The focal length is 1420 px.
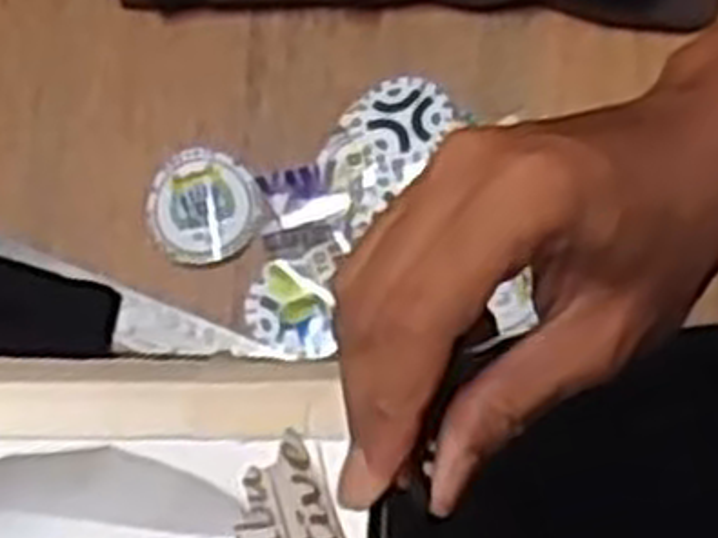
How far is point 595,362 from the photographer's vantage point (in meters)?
0.376

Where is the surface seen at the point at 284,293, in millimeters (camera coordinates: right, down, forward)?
(-39, 13, 764)

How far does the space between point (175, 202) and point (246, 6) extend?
0.120 metres

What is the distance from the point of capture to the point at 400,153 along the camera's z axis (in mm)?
774

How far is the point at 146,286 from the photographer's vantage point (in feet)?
2.527

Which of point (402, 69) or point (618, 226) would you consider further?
point (402, 69)

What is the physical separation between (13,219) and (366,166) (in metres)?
0.191

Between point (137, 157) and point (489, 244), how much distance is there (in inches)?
18.65

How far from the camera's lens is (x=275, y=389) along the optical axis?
586 mm

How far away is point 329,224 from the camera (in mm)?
771

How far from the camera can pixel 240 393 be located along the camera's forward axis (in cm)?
58.6

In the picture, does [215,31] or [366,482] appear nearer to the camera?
[366,482]

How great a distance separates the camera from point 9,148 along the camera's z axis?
80.1cm

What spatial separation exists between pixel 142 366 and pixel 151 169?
0.697ft

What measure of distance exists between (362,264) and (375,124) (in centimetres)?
41.6

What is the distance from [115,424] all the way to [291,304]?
0.195m

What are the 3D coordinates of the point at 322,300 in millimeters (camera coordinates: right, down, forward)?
(-19, 17, 766)

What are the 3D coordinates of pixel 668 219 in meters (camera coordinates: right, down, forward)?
(0.082, -0.013, 0.373)

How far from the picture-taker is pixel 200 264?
770 mm

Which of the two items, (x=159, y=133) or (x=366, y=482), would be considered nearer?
(x=366, y=482)

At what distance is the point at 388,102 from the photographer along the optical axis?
783 millimetres
